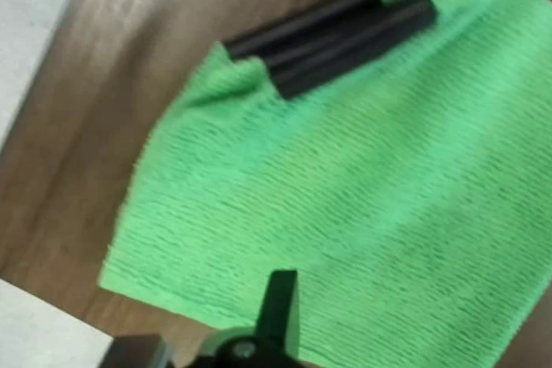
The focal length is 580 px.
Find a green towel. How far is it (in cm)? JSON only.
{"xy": [413, 183], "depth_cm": 21.0}
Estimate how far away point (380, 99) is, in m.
0.20
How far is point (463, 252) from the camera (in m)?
0.22
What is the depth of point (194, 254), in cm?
22.0
